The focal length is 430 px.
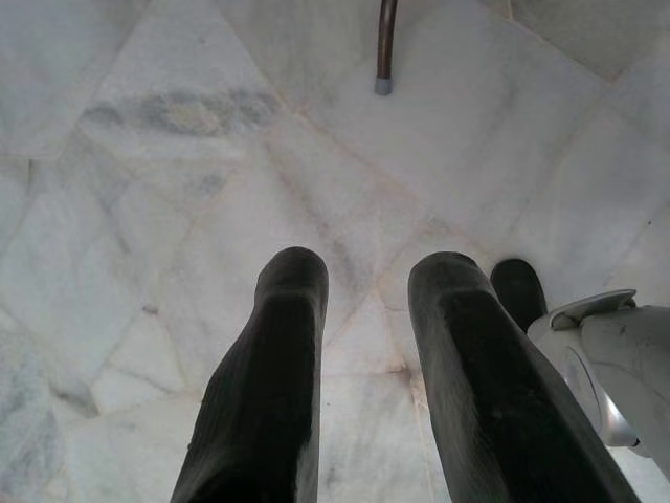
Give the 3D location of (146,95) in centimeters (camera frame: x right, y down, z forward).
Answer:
(-32.8, -26.5, 73.3)

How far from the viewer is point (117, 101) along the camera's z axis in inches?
29.49

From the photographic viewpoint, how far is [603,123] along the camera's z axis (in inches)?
23.00

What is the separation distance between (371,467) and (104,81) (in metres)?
0.789

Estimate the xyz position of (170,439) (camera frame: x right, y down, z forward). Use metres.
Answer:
(-0.290, 0.324, 0.740)

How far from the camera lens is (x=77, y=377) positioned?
0.784m

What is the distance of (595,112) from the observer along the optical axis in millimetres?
586

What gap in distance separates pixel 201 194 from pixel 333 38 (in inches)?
12.67

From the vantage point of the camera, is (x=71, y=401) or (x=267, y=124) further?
(x=71, y=401)

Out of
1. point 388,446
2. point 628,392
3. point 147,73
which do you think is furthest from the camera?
point 147,73

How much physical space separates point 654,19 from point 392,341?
56.1 cm

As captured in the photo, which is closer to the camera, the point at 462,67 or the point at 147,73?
the point at 462,67

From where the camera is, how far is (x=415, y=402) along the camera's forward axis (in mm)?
645

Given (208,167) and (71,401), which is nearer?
(208,167)

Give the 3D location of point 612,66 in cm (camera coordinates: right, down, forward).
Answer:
(37.1, -25.0, 58.2)

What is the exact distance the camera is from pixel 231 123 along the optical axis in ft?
2.278

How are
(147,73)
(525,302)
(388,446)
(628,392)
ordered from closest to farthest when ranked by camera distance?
(628,392)
(525,302)
(388,446)
(147,73)

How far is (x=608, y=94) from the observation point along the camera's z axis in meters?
0.583

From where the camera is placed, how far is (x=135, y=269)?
0.748 meters

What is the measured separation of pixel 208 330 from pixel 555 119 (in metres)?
0.615

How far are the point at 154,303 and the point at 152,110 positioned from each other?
1.076 ft

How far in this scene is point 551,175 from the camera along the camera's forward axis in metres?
0.598

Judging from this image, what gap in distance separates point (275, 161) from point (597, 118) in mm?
462
